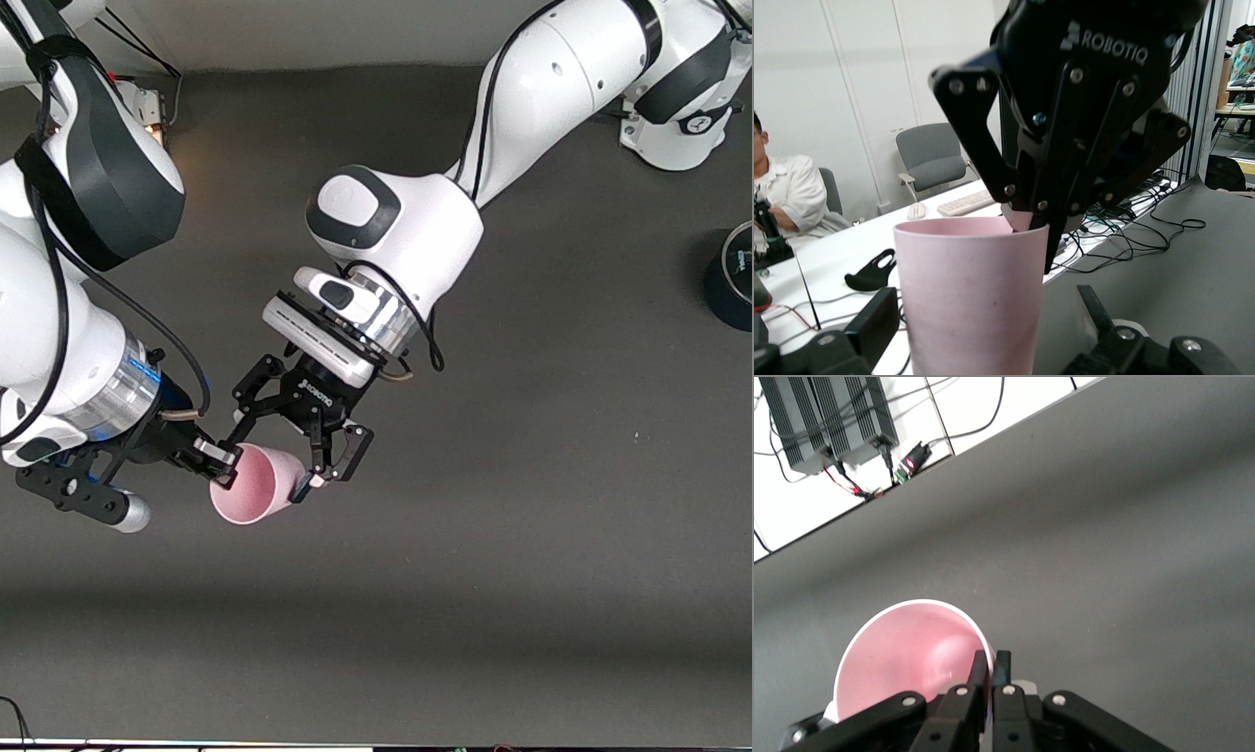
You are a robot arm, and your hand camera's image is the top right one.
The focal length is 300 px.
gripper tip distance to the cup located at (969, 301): 5.4 centimeters
